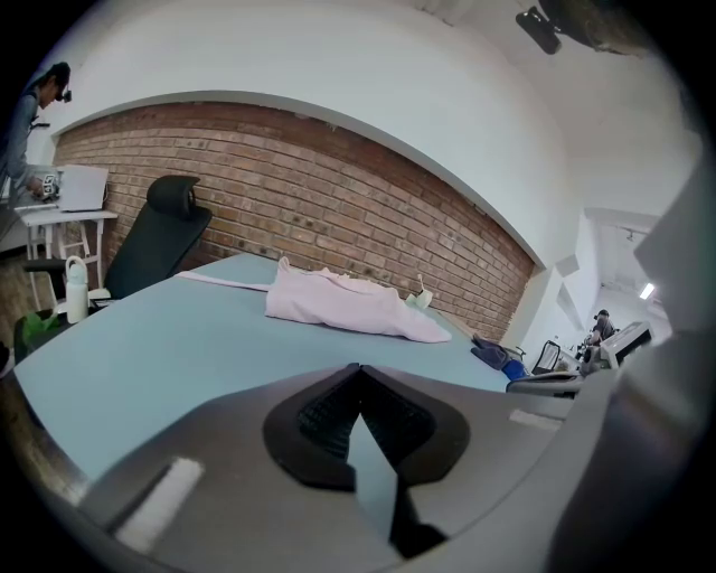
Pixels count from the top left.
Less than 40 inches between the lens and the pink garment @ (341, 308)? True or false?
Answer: True.
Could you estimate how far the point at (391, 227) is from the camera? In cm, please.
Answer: 78.8 centimetres.
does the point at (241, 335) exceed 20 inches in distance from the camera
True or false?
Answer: False.
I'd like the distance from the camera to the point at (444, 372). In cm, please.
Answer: 31.6 centimetres.
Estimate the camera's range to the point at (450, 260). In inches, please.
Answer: 35.8 inches.
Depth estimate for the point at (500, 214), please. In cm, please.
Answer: 74.3 centimetres.
